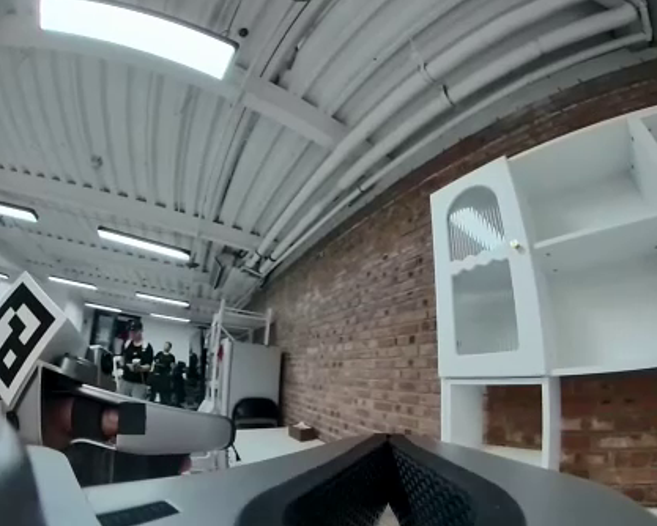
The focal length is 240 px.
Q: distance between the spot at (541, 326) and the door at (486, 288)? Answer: 0.18 m
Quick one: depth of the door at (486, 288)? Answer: 0.53 m
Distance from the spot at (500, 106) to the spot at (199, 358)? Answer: 4.26 m
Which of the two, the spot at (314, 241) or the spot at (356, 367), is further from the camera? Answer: the spot at (314, 241)
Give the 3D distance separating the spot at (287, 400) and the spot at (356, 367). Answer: 1.15 m
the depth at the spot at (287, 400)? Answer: 2.09 m
